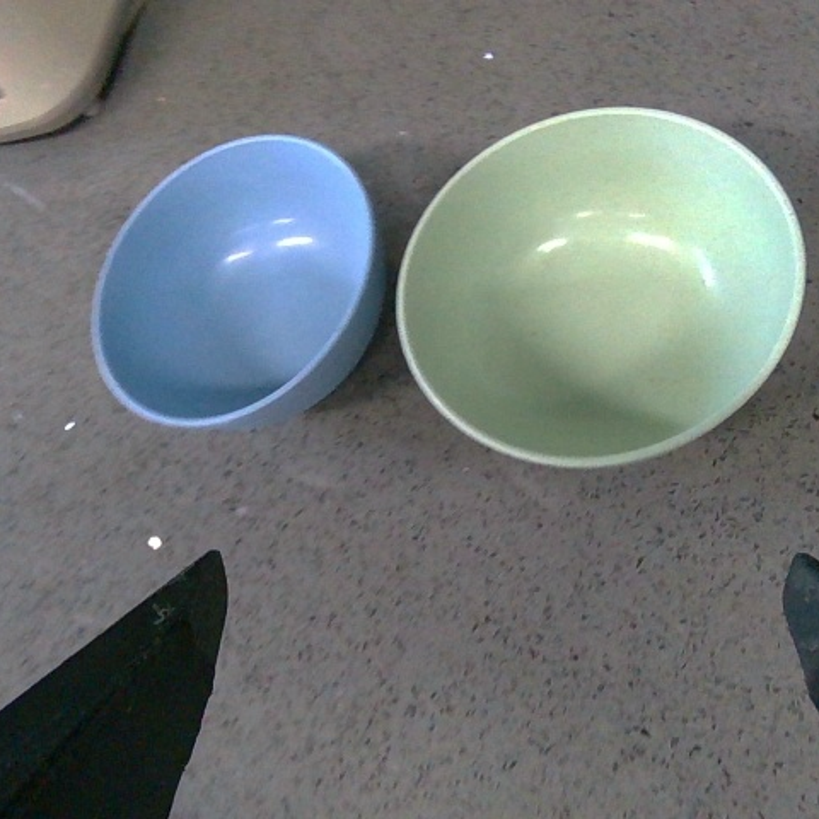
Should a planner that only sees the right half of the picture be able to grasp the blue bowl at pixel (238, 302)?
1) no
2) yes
1) no
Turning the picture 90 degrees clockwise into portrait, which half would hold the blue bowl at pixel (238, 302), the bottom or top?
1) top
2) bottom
1) top
